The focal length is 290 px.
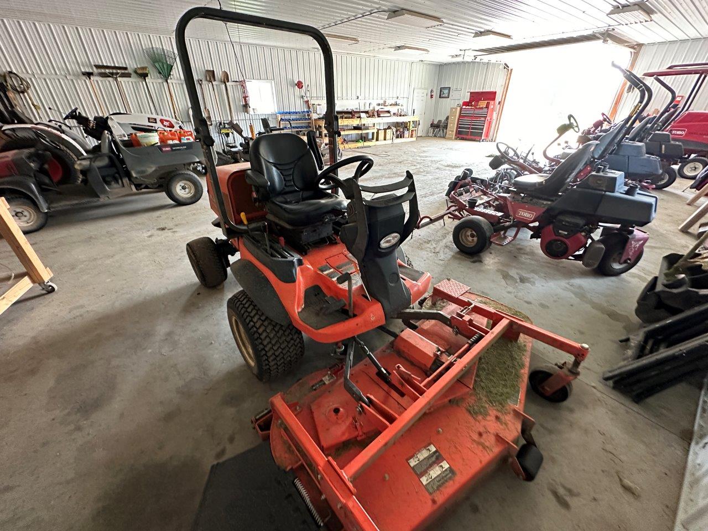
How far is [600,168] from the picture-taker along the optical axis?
3.71 m

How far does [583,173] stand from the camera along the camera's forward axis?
3783 millimetres

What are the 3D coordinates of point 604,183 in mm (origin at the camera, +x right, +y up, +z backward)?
(2597, 852, -3033)

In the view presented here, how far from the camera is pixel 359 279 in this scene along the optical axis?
195cm

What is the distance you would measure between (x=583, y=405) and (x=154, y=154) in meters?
6.63

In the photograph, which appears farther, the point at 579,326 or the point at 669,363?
the point at 579,326

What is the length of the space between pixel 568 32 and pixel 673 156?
13.3 ft

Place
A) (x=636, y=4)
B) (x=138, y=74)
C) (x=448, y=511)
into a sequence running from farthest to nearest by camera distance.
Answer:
(x=138, y=74)
(x=636, y=4)
(x=448, y=511)

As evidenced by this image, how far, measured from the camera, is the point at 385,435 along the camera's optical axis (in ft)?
3.80

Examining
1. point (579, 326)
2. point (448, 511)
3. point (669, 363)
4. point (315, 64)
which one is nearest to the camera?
point (448, 511)

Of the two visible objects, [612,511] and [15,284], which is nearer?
[612,511]

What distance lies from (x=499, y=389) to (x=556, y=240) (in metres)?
2.56

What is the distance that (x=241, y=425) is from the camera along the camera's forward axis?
1.82m

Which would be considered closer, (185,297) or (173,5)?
(185,297)

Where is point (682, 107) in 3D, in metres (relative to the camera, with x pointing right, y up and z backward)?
(6.48, 3.13, -5.77)

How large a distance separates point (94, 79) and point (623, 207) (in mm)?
11203

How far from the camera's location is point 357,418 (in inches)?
55.8

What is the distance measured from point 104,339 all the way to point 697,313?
14.6 ft

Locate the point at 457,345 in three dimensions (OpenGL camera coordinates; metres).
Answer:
(0.66, -0.52, -1.88)

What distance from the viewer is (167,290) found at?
10.3 ft

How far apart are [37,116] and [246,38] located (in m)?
5.69

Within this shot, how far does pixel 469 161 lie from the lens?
9289 millimetres

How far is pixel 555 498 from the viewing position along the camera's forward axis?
148 centimetres
